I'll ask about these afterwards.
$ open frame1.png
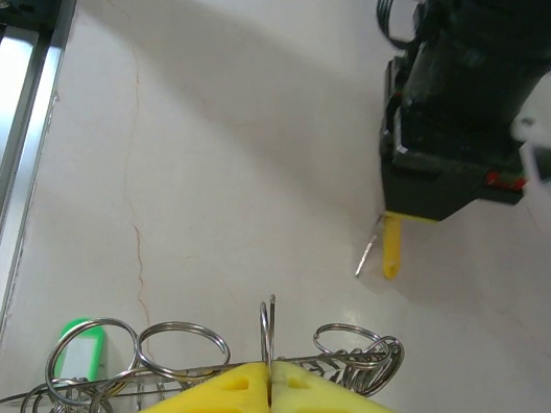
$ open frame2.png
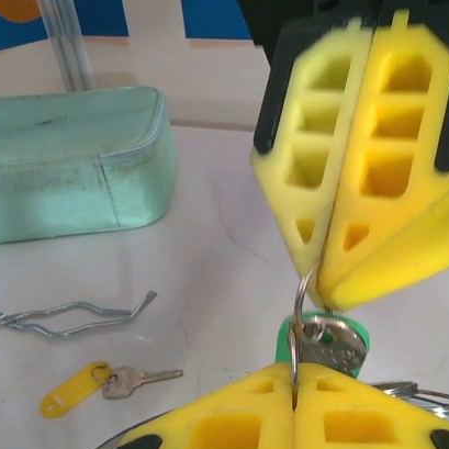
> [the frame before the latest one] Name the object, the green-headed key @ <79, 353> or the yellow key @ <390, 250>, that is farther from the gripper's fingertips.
the yellow key
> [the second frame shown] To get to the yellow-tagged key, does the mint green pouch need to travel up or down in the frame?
down
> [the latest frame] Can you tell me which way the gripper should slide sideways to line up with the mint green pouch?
left
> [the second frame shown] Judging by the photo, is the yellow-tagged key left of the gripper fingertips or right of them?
left
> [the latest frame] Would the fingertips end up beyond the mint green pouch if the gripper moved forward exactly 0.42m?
yes
